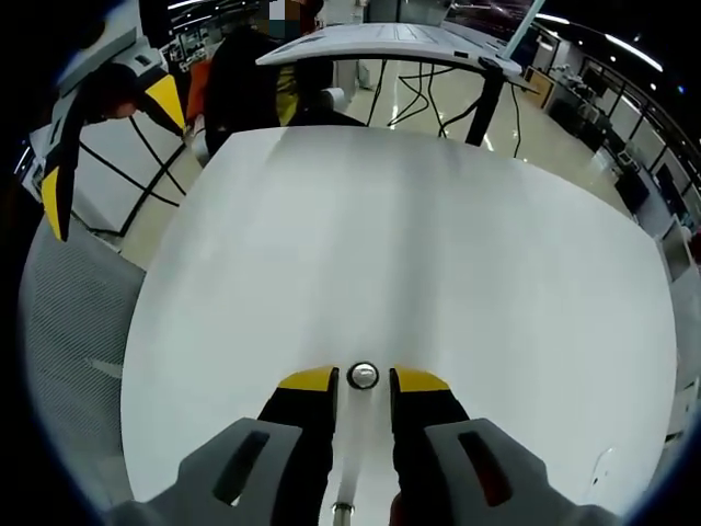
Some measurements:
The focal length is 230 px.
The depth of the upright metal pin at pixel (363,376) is 4.0 in.
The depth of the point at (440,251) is 7.8 in.
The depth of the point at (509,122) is 78.1 in.
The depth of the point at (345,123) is 26.4 in.
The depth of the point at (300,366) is 6.0 in.
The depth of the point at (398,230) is 8.1 in.
